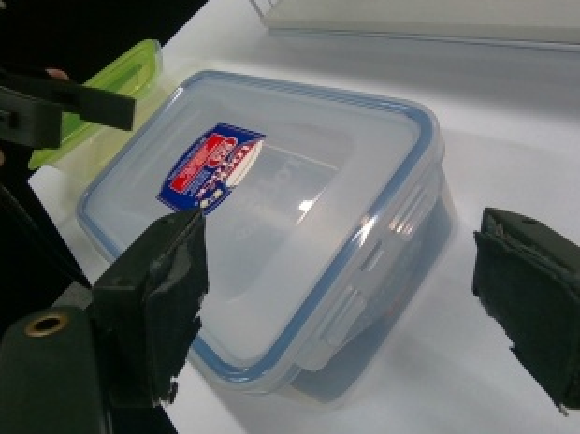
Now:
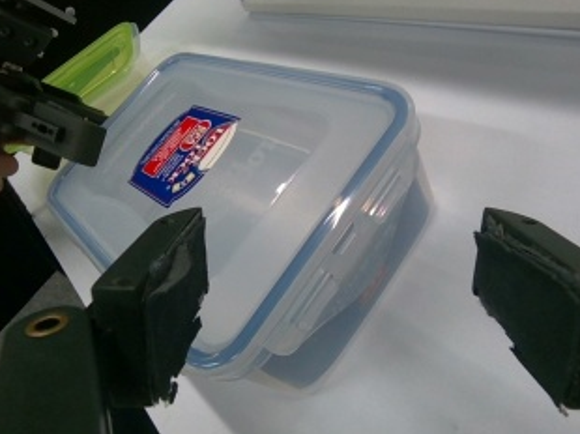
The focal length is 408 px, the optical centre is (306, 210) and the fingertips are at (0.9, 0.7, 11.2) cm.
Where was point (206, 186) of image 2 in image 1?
[234, 202]
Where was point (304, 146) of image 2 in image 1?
[331, 164]
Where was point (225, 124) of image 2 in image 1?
[251, 141]
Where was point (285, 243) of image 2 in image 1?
[313, 260]
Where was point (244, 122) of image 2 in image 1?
[270, 139]
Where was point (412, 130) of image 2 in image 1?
[437, 147]
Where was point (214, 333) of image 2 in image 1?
[245, 348]
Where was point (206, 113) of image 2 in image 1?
[231, 130]
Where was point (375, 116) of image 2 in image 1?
[400, 134]
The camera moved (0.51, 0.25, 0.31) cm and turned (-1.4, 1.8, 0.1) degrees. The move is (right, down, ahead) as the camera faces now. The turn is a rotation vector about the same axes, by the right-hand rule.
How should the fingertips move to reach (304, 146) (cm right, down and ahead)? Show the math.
In image 1: (331, 164)
Lens distortion: small
Without the rotation = (331, 164) rotated by (1.4, -1.8, -0.1) degrees = (318, 154)
Disparity in x = 318 - 304 = 14 px
Pixels from centre = 318 - 306 = 12 px
Depth = (focal length * move right - pixels from centre * move ahead) / disparity = (408 * 0.51 - 12 * 0.31) / 14 = (208.08 - 3.72) / 14 = 204.36 / 14 = 14.6 cm
Right of the camera = (x - centre x) * depth / focal length = (304 - 306) * 14.6 / 408 = -0.1 cm
Down from the camera = (y - centre y) * depth / focal length = (146 - 210) * 14.6 / 408 = -2.3 cm
Offset = (right, down, depth) - fingertips = (-0.1, -2.3, 14.6) - (0.9, 0.7, 11.2) = (-1.0, -3.0, 3.4) cm
Is that point where the fingertips would close? no
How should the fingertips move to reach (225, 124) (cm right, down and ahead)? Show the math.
In image 1: (251, 141)
Lens distortion: small
Without the rotation = (251, 141) rotated by (1.4, -1.8, -0.1) degrees = (237, 130)
Disparity in x = 237 - 225 = 12 px
Pixels from centre = 237 - 306 = -69 px
Depth = (focal length * move right - pixels from centre * move ahead) / disparity = (408 * 0.51 - (-69) * 0.31) / 12 = (208.08 - (-21.39)) / 12 = 229.47 / 12 = 19.1 cm
Right of the camera = (x - centre x) * depth / focal length = (225 - 306) * 19.1 / 408 = -3.8 cm
Down from the camera = (y - centre y) * depth / focal length = (124 - 210) * 19.1 / 408 = -4.0 cm
Offset = (right, down, depth) - fingertips = (-3.8, -4.0, 19.1) - (0.9, 0.7, 11.2) = (-4.7, -4.7, 7.9) cm
Is that point where the fingertips would close? no
